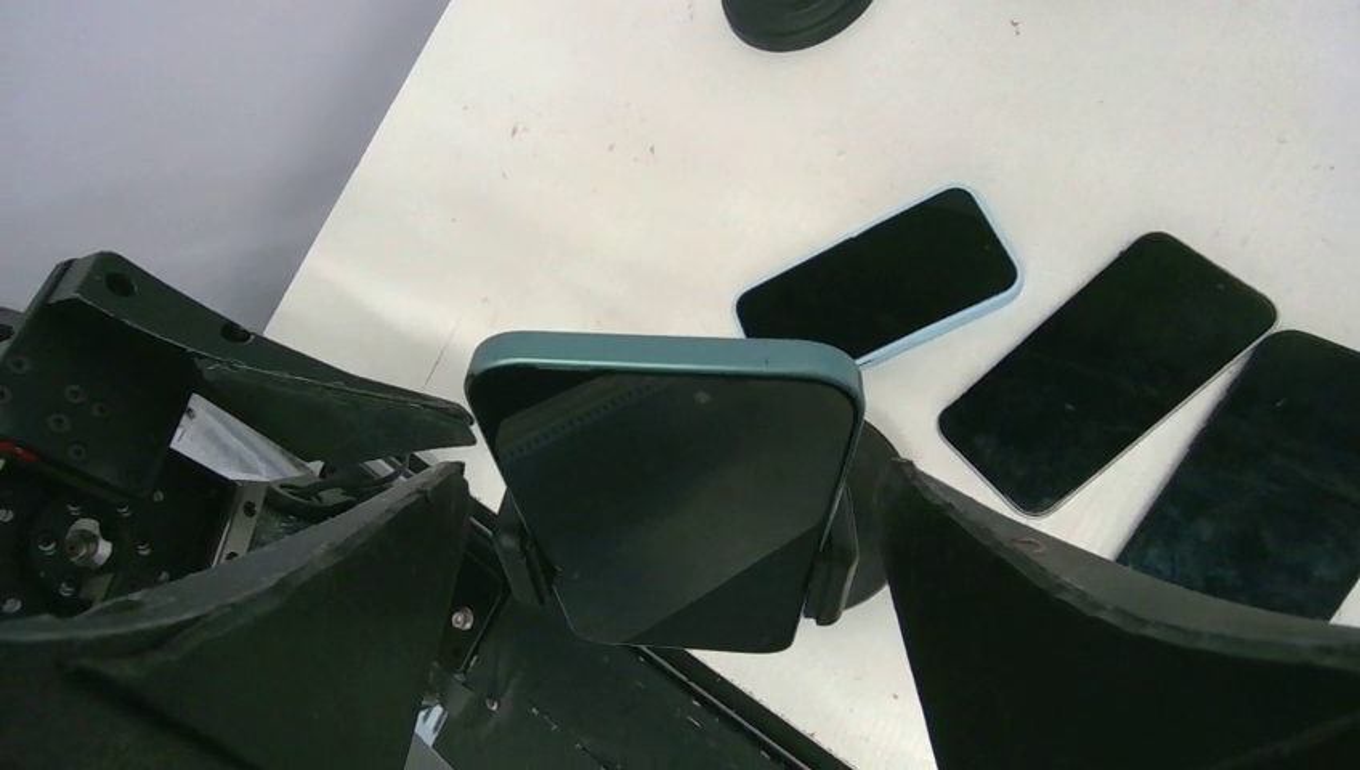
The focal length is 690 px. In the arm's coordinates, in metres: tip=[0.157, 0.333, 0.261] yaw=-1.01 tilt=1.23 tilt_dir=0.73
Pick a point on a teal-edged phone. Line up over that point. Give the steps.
Teal-edged phone: pixel (672, 440)
Where the gripper would land: (675, 473)
Gap right in the picture ≈ 0.005 m
Gap up in the picture ≈ 0.004 m
Picture right, in the arm's axes = (cos(yaw), sin(yaw)) = (cos(-1.01), sin(-1.01)) = (0.532, -0.847)
Picture up, in the arm's axes = (-sin(yaw), cos(yaw)) = (0.847, 0.532)
Move = gap right × picture right + gap up × picture up = 0.005 × (0.532, -0.847) + 0.004 × (0.847, 0.532) = (0.006, -0.002) m
New position = tip + move = (0.157, 0.333) + (0.006, -0.002) = (0.163, 0.331) m
Distance to move = √(0.006² + (-0.002)²) = 0.006 m
Lined up already (within 0.02 m)? 0.006 < 0.02, so yes
